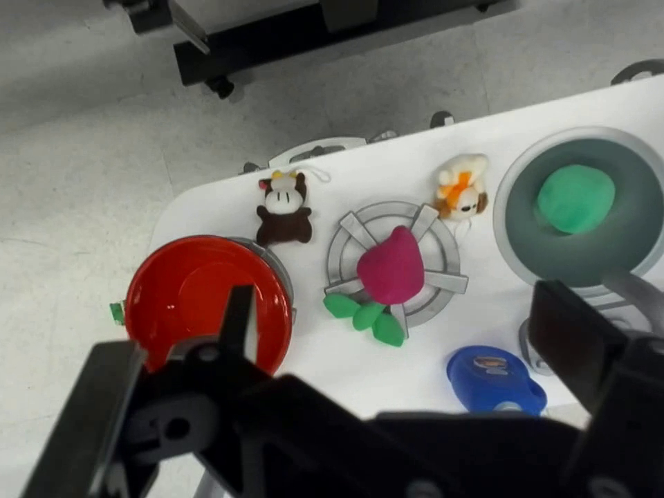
is point (561,311) more distant from the lens than the sink at (656,179)
[A] No
[B] Yes
[A] No

Which one is closer to the lens, point (285,221) or point (97,21), in this image?
[A] point (97,21)
[B] point (285,221)
[B] point (285,221)

From the viewpoint of this shot, is the grey burner at (447,281) under 90 cm away?
[A] No
[B] Yes
[B] Yes

Which one is farther, camera-wise: point (176,164) or the bottle at (487,377)?
[A] the bottle at (487,377)
[B] point (176,164)
[B] point (176,164)

Please estimate how far the grey burner at (447,281) lies from the sink at (656,179).
[A] 15 cm
[B] 10 cm
[C] 7 cm
[D] 22 cm
[D] 22 cm

